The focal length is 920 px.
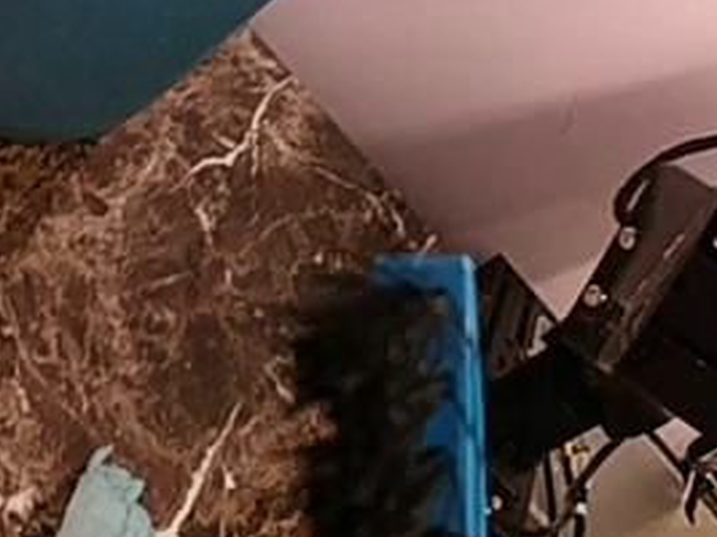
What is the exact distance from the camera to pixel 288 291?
54.2 cm

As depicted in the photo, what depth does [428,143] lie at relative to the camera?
783mm

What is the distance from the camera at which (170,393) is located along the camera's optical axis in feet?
1.388

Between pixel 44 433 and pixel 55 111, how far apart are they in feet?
0.462

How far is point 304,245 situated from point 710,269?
339 millimetres

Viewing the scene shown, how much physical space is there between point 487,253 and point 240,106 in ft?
0.962

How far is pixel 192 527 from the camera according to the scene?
15.17 inches

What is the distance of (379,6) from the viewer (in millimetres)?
744

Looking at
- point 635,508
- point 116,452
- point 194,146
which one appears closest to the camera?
point 116,452

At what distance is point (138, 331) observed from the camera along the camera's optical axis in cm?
43.0

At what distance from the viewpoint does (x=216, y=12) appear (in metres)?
0.370

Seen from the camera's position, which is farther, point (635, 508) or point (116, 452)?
point (635, 508)

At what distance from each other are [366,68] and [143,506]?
1.643ft

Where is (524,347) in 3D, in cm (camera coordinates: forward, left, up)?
(73.7, -13.4, -6.4)

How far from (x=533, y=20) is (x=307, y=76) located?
20.1cm

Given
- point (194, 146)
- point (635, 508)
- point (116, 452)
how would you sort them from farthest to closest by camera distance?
1. point (635, 508)
2. point (194, 146)
3. point (116, 452)

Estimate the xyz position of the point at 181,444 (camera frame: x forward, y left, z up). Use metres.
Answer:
(0.410, 0.081, -0.080)

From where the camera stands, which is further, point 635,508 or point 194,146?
point 635,508

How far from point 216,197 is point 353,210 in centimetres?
14.1

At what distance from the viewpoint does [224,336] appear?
475 mm

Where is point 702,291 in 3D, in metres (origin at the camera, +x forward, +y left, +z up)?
(0.278, -0.108, -0.008)

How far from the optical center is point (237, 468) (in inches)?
16.87
